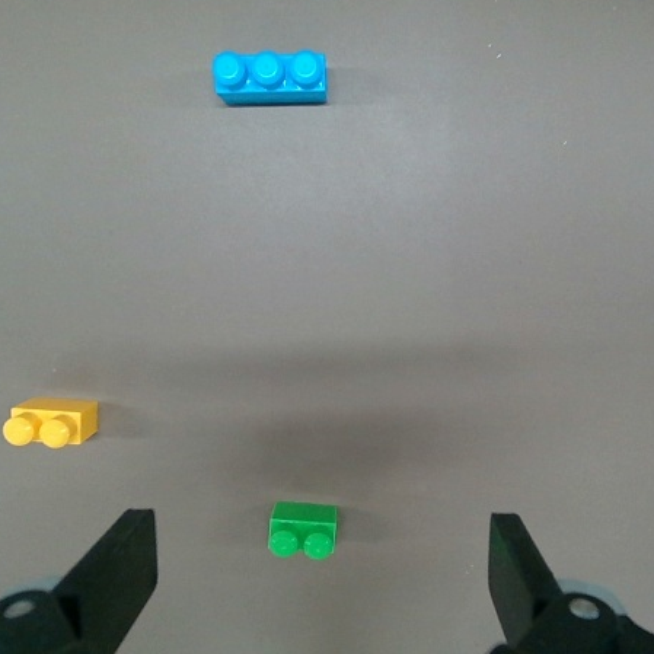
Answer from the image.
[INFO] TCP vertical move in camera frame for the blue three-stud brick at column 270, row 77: up
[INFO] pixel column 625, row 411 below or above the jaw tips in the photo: above
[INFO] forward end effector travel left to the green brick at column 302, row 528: 351 mm
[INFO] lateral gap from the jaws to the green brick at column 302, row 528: left: 46 mm
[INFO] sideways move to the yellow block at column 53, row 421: left: 262 mm
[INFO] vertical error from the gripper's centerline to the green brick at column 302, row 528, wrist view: down: 173 mm
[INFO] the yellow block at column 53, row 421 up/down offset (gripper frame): down: 65 mm
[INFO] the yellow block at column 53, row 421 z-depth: 495 mm
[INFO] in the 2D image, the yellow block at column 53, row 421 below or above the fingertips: above
